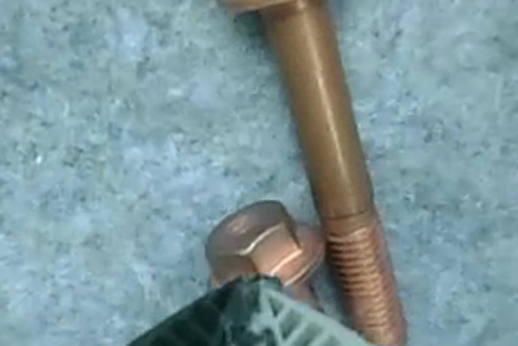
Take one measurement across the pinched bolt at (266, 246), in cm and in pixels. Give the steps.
True size: about 1.9 cm
Opposite edges: (209, 235), (324, 259)
Apparent size = sqrt((324 - 209)^2 + (259 - 235)^2) = 117 px
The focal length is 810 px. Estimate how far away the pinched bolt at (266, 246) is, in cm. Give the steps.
Depth = focal length * true size / apparent size = 810 * 1.9 / 117 = 13.2 cm
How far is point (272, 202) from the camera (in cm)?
13.4
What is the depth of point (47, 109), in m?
0.130
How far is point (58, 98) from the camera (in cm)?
12.9
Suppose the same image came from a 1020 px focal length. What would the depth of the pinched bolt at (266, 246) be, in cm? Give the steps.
Depth = focal length * true size / apparent size = 1020 * 1.9 / 117 = 16.6 cm
